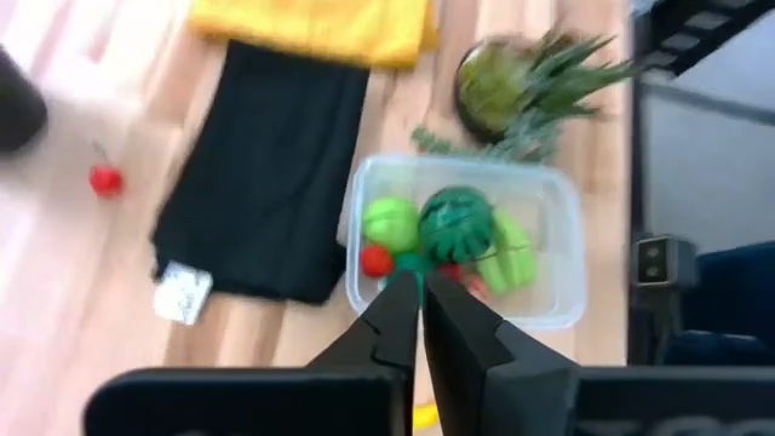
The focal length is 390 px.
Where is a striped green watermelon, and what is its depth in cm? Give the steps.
Pixel: (455, 217)
Edges: (457, 187), (457, 262)
Size in the image = 262 - 187 = 75 px
Actual size ≈ 5.7 cm
Distance from the camera = focal length * actual size / size in the image = 390 * 5.7 / 75 = 29.6 cm
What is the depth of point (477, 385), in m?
0.061
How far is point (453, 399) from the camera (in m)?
0.075
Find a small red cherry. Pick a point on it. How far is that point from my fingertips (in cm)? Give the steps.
Where the fingertips would meet: at (426, 290), depth ≈ 11.0 cm
Small red cherry: at (378, 264), depth ≈ 31.3 cm
Forward = object depth - fingertip depth = 31.3 - 11.0 = 20.3 cm
Right of the fingertips ≈ -1.9 cm
Down from the fingertips ≈ 1.5 cm
Straight-line distance = sqrt(forward^2 + right^2 + down^2) = sqrt(20.3^2 + (-1.9)^2 + 1.5^2) = 20.4 cm
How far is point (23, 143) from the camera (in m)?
0.332
